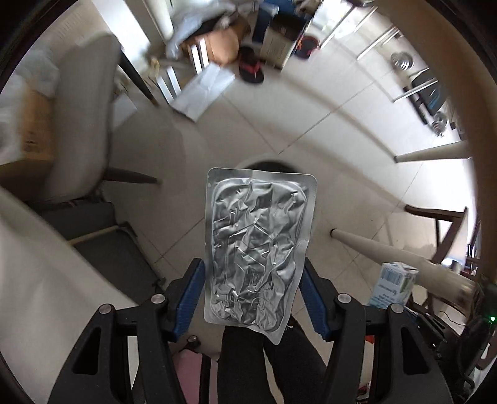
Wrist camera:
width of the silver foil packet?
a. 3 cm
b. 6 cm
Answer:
b.
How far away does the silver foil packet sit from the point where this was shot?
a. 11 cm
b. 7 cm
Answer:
a.
